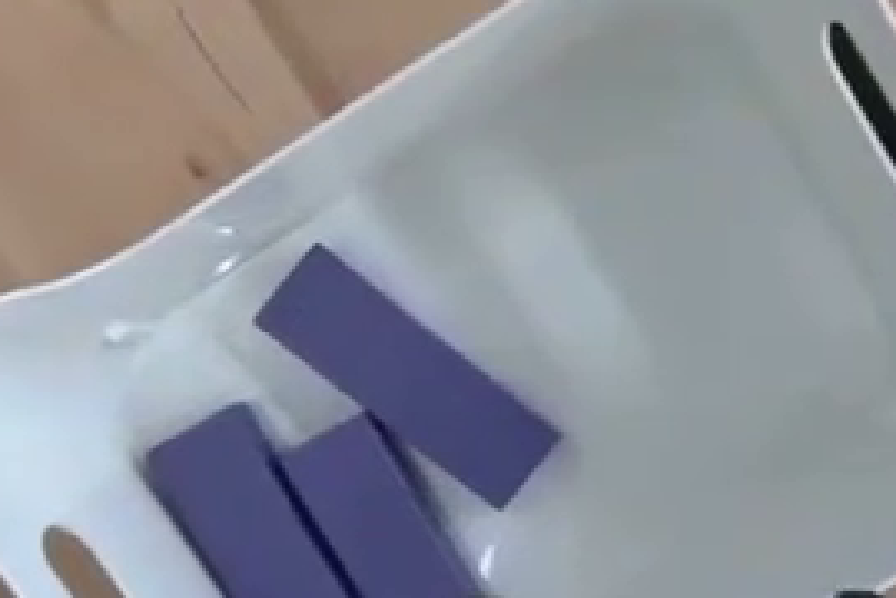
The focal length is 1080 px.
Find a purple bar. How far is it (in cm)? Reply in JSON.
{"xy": [350, 483], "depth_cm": 26.5}
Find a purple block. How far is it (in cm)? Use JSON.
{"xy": [439, 403], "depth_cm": 26.2}
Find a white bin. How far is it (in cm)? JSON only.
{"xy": [608, 187], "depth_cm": 27.0}
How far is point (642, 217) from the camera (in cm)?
27.1
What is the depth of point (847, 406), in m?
0.280
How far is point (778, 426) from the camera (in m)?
0.280
